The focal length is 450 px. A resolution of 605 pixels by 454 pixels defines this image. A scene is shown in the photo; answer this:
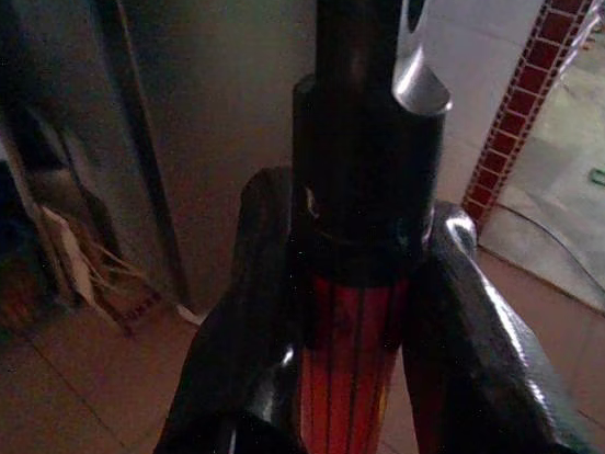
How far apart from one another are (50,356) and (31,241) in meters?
0.232

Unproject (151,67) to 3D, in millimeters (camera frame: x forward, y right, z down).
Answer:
(497, -167, -177)

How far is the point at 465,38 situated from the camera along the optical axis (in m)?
0.828

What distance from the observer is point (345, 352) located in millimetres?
84

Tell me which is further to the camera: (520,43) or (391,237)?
(520,43)

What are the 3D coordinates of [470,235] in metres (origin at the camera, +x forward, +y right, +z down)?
(0.083, 0.031, 0.002)

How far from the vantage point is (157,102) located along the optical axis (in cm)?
52.4

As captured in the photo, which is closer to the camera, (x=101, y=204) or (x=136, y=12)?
(x=136, y=12)

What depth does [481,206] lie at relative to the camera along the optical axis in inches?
38.58

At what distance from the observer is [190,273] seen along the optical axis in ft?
2.401

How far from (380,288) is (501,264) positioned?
1.027 meters

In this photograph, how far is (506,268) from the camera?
3.268 feet

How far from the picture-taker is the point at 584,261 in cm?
103.7

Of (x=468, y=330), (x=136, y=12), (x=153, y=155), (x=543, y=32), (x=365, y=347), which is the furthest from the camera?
(x=543, y=32)

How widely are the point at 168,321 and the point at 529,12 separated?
854 mm

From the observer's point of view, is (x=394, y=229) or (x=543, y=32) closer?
(x=394, y=229)

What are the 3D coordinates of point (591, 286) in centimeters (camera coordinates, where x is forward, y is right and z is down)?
(98.6, 65.1, 13.5)

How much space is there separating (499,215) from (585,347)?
1.213 feet

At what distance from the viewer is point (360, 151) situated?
60 mm

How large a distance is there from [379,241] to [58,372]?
89.9cm

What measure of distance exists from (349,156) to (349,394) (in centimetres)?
5.5

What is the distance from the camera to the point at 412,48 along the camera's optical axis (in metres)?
0.061

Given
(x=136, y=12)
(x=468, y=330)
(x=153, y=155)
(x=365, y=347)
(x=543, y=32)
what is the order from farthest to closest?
(x=543, y=32), (x=153, y=155), (x=136, y=12), (x=365, y=347), (x=468, y=330)
